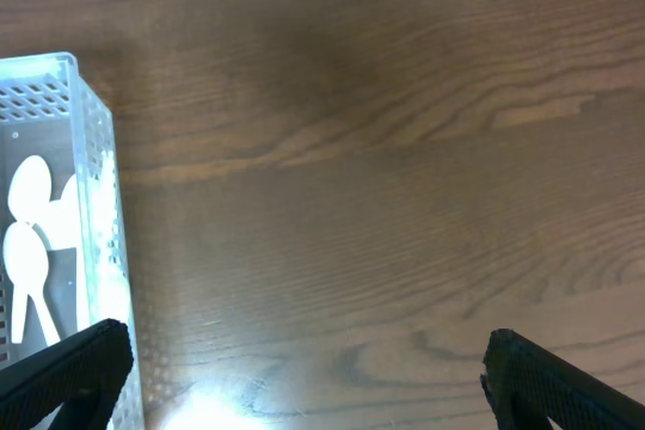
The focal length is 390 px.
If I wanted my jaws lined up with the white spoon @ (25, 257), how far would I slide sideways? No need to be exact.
Around 25 centimetres to the left.

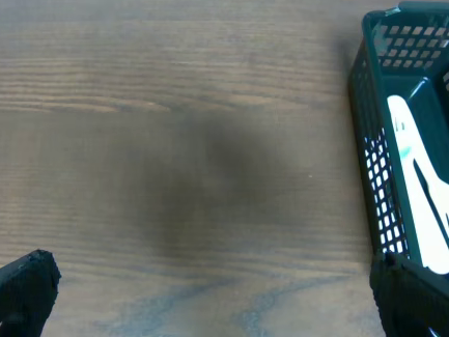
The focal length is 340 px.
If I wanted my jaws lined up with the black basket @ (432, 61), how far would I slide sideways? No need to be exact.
Around 25 centimetres to the right.

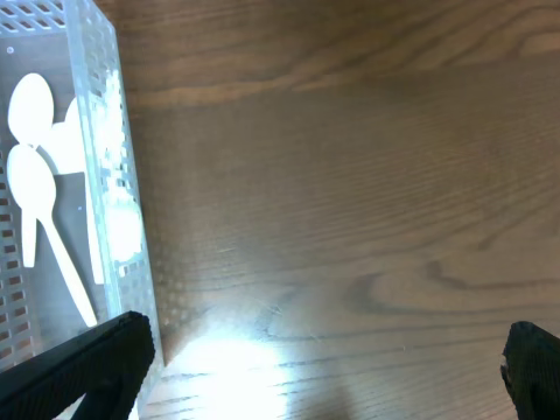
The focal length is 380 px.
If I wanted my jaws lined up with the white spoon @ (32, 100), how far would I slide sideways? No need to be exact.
Around 26 centimetres to the left.

